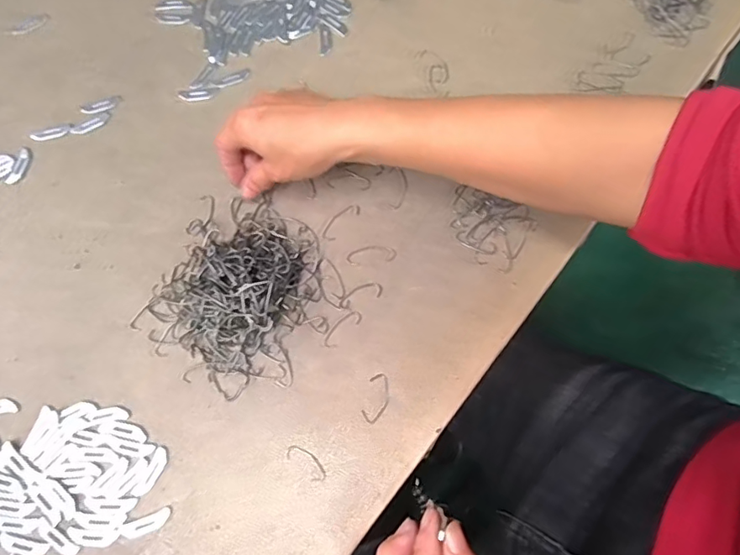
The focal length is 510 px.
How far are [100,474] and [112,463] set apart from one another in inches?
0.41

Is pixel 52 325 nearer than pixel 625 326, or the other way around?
pixel 52 325

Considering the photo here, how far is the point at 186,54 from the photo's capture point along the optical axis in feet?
1.567

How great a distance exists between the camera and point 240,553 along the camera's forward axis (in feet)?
1.164

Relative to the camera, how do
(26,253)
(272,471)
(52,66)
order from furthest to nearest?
(52,66), (26,253), (272,471)

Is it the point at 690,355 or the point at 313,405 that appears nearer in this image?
the point at 313,405

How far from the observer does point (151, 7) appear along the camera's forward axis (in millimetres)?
494

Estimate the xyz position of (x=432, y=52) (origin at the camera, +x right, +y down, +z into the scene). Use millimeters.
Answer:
(57, -207, 471)

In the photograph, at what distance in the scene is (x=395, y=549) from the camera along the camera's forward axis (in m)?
0.256

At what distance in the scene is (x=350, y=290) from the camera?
40.7 centimetres

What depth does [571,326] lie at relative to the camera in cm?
115.1

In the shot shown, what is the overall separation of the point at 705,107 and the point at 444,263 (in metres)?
0.199

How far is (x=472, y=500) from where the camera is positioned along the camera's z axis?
1.535 feet

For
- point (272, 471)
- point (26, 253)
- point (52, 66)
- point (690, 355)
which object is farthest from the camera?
point (690, 355)

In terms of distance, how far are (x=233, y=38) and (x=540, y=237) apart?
0.334m

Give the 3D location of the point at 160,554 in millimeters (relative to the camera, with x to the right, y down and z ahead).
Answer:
(-145, 192, 355)

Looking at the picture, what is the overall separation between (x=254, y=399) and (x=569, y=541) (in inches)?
10.13

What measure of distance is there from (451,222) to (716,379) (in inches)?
40.70

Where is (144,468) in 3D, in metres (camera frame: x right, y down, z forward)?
(-0.163, 0.139, 0.371)

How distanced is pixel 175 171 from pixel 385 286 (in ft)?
0.687

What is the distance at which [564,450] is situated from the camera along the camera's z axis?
41.1 cm

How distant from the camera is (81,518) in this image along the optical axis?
1.189 ft
